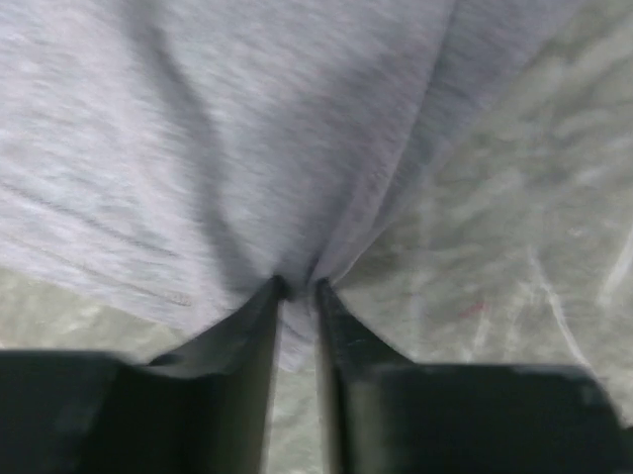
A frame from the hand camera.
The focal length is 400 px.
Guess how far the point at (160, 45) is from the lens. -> Approx. 0.106 metres.
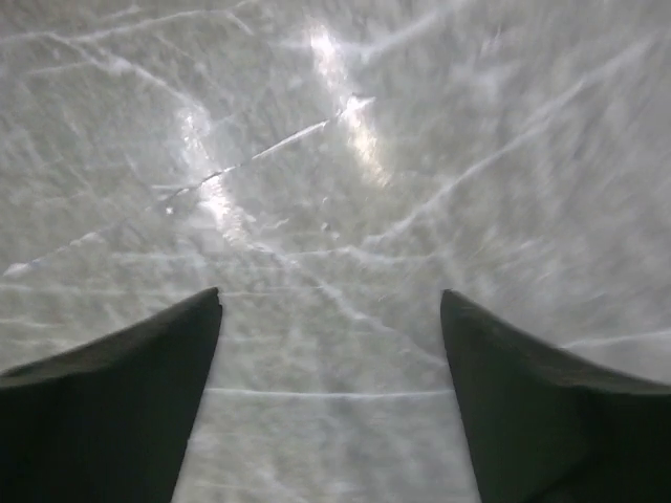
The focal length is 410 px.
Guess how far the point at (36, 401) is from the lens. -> Approx. 0.061 metres.
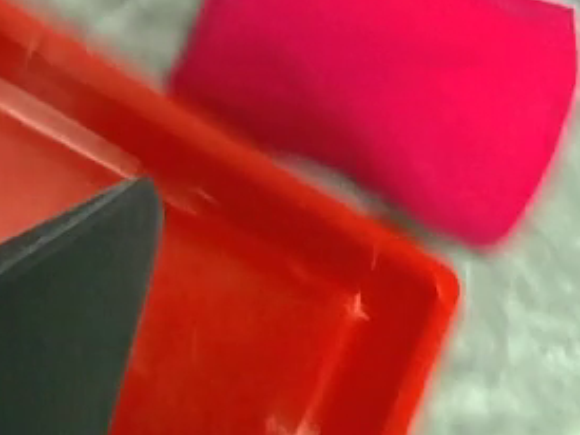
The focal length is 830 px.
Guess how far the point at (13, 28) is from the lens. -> Approx. 0.362 metres.
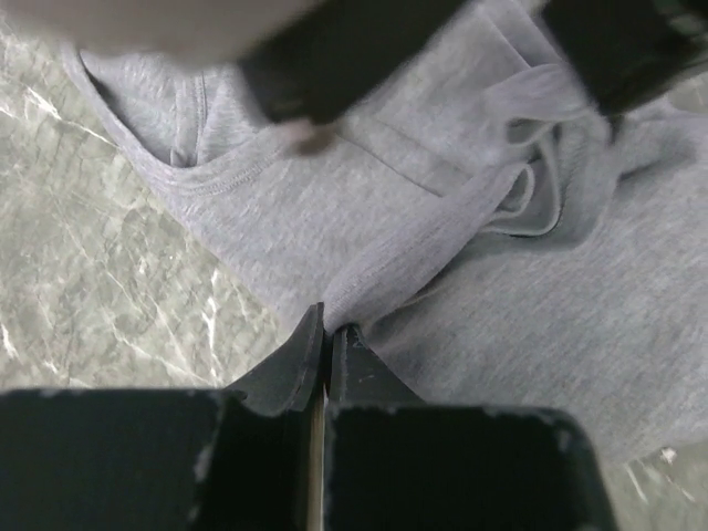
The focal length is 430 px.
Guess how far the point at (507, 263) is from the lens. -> Approx. 0.172 metres.
